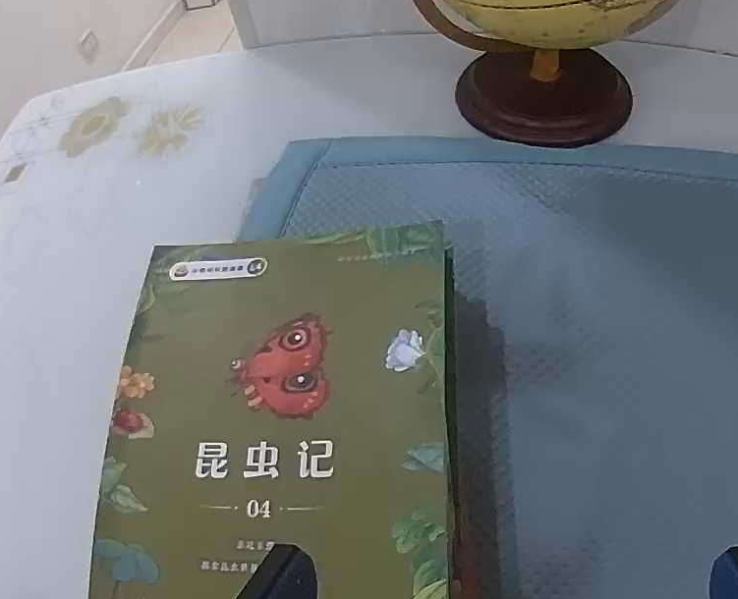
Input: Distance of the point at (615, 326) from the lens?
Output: 32.7 centimeters
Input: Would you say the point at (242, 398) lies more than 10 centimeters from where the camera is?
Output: yes
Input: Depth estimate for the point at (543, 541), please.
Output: 27.0 centimeters
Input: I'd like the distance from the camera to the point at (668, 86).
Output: 45.3 centimeters
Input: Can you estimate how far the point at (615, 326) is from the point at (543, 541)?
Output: 13.3 centimeters
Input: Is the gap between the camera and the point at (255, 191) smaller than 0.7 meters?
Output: yes
